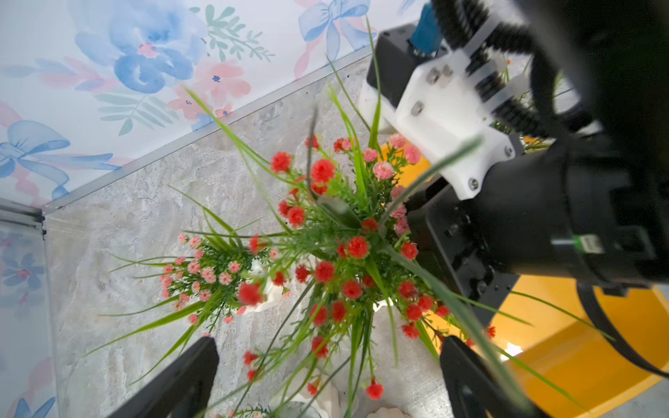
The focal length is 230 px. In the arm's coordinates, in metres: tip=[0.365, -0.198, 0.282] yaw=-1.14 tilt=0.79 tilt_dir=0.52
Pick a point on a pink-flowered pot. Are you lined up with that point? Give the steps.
Pink-flowered pot: at (210, 275)
Going straight down, the gripper lands at: (347, 308)
Offset right in the image ≈ -0.115 m
Offset up in the image ≈ 0.034 m
Image right, in the arm's axes = (cos(yaw), sin(yaw)) = (cos(-1.14), sin(-1.14)) = (0.418, -0.909)
Image up, in the arm's axes = (-sin(yaw), cos(yaw)) = (0.909, 0.418)
Move = offset right × image right + offset up × image up = -0.115 × (0.418, -0.909) + 0.034 × (0.909, 0.418) = (-0.017, 0.119) m
New position = tip + move = (0.365, -0.198) + (-0.017, 0.119) = (0.348, -0.079) m
Length of the move = √((-0.017)² + 0.119²) = 0.120 m
Lined up (within 0.02 m)? 0.120 ≥ 0.02, so no
